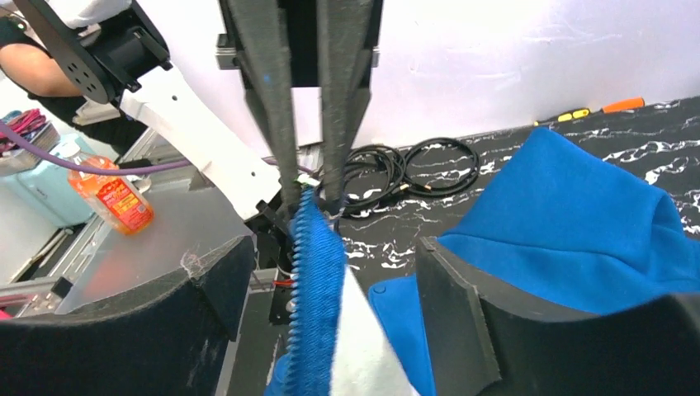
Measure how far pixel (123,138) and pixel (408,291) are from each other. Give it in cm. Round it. 127
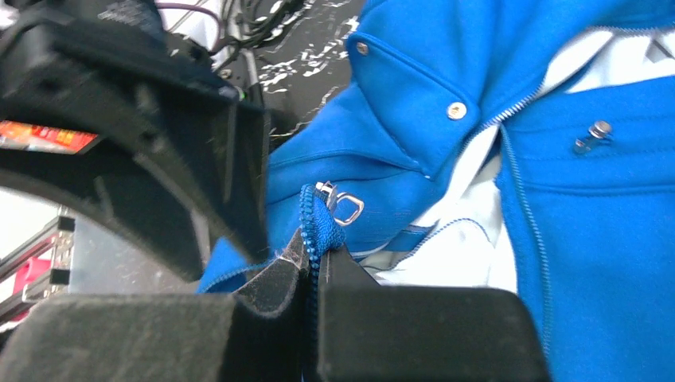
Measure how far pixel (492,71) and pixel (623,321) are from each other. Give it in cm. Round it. 18
